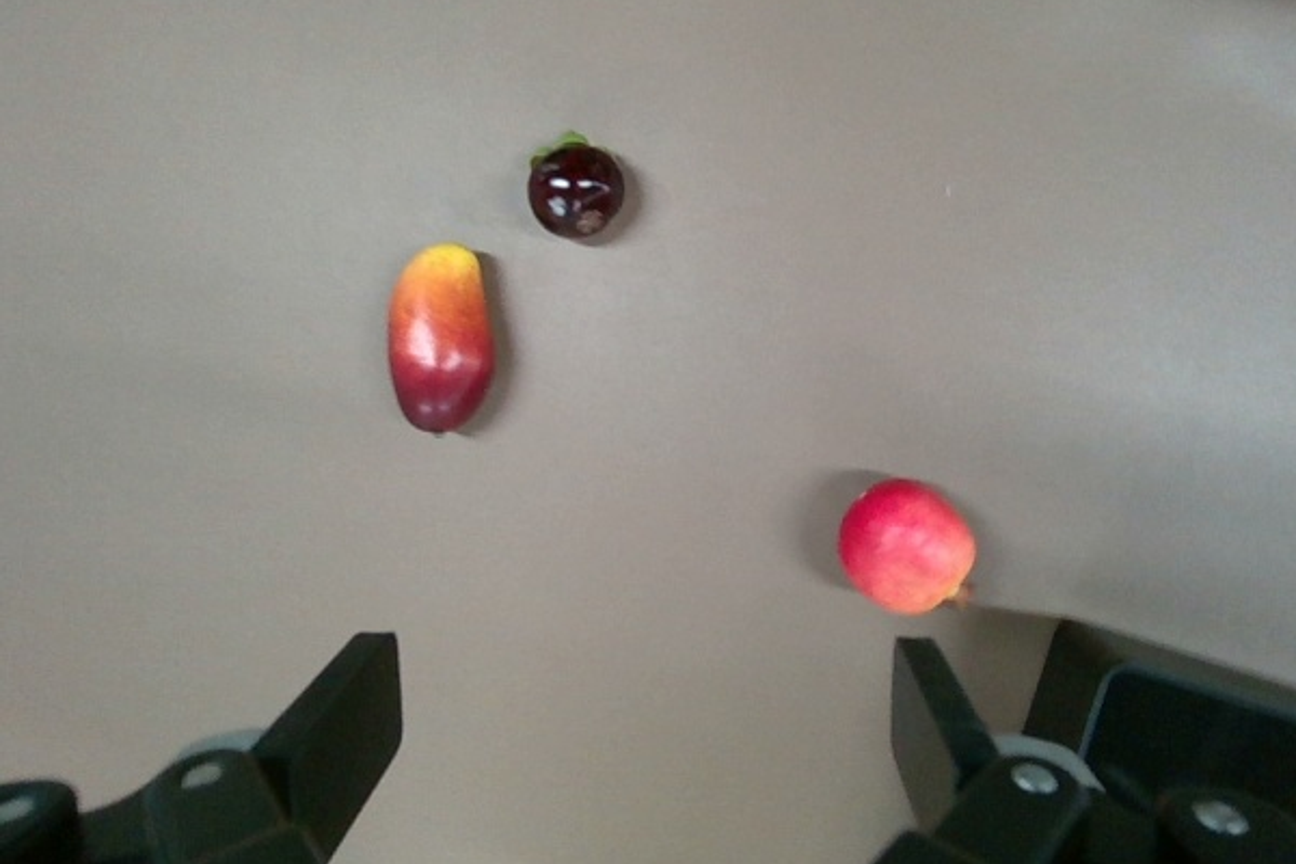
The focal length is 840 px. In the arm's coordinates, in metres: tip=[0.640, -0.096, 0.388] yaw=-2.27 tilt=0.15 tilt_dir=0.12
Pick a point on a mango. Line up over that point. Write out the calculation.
Mango: pixel (441, 338)
Where the gripper would land: (747, 463)
Offset right in the picture ~ -0.186 m
Offset up in the picture ~ 0.084 m
Picture right, in the arm's axes = (cos(yaw), sin(yaw)) = (cos(-2.27), sin(-2.27)) = (-0.644, -0.765)
Picture up, in the arm's axes = (-sin(yaw), cos(yaw)) = (0.765, -0.644)
Move = offset right * picture right + offset up * picture up = -0.186 * (-0.644, -0.765) + 0.084 * (0.765, -0.644) = (0.184, 0.088) m
Target = tip + move = (0.640, -0.096) + (0.184, 0.088) = (0.824, -0.008) m
Distance to move = sqrt(0.184**2 + 0.088**2) = 0.204 m
Lined up already (within 0.02 m)? 0.204 >= 0.02, so no
